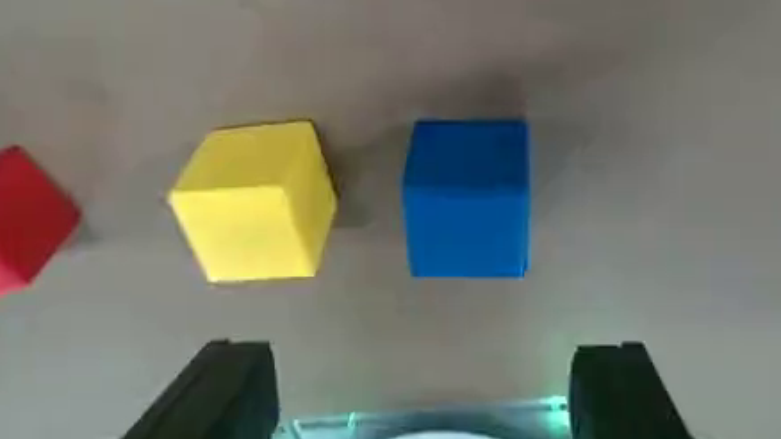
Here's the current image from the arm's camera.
The blue cube at [469, 168] has a width of 4.7 cm.
To grasp the yellow cube at [250, 197], the gripper must open about 7.1 cm.
